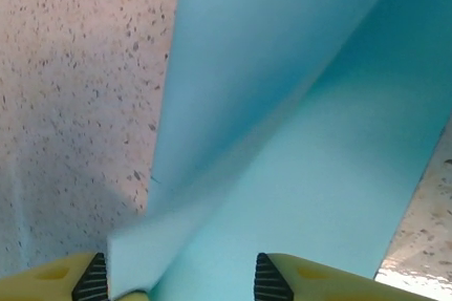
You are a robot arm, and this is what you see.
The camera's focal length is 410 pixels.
The sheet at (309, 149) is to the right of the end effector, true?
Answer:
yes
gripper pushed 6.5 cm where it points... still short of the sheet at (309, 149)?
Answer:
no
